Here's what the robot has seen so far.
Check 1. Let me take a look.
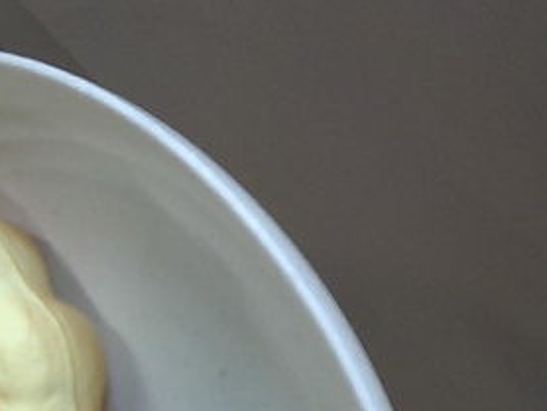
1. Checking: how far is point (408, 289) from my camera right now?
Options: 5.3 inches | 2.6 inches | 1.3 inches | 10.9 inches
10.9 inches
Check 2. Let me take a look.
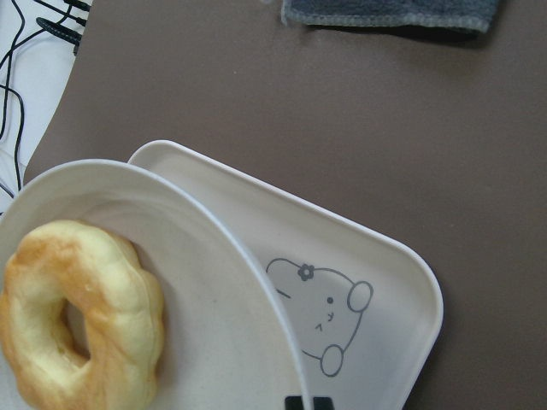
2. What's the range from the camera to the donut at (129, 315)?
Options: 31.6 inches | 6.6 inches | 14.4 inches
6.6 inches
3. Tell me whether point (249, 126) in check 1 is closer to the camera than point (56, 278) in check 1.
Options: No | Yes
No
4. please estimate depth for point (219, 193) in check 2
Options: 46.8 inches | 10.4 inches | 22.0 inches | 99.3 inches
10.4 inches
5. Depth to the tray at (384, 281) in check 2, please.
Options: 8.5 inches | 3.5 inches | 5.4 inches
8.5 inches
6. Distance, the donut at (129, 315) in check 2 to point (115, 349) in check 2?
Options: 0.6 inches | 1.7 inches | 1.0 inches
0.6 inches
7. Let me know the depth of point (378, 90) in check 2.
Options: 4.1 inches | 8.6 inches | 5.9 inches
8.6 inches
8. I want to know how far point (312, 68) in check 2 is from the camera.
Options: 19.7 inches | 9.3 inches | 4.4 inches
9.3 inches
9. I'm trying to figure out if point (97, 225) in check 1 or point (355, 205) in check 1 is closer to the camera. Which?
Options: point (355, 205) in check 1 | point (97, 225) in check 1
point (97, 225) in check 1
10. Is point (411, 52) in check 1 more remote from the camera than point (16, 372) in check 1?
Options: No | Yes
Yes
